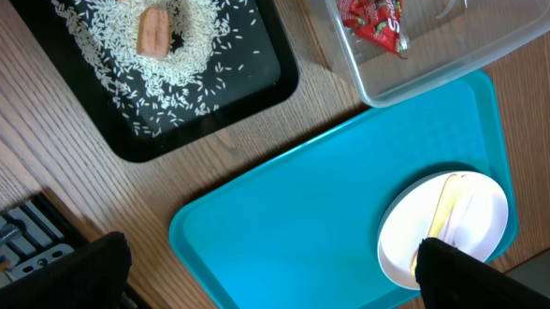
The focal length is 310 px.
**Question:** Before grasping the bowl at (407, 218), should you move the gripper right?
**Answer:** Yes.

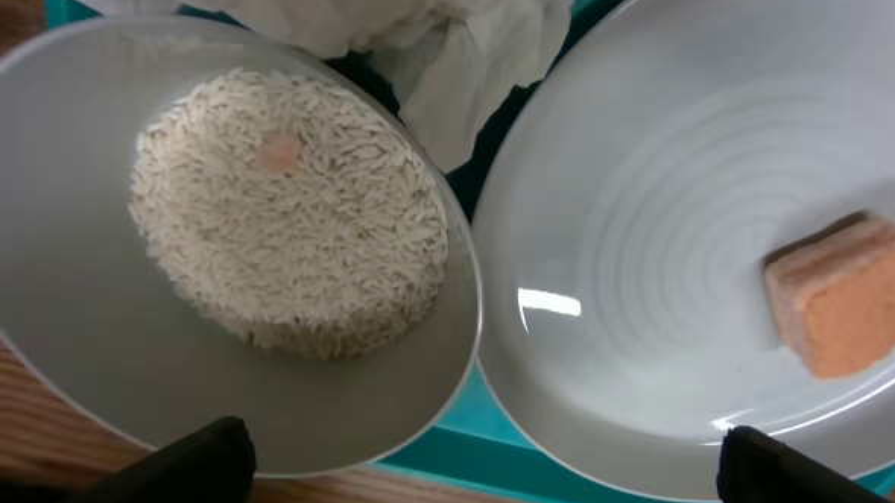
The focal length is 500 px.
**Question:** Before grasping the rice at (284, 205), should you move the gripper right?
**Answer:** No.

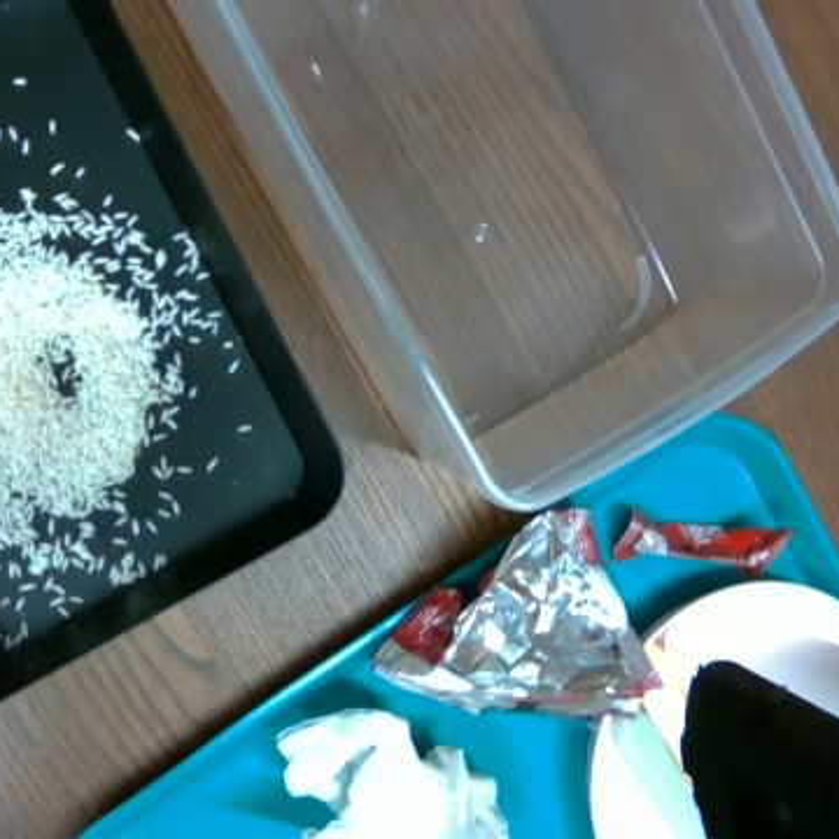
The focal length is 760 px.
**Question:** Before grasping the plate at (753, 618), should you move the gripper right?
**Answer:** Yes.

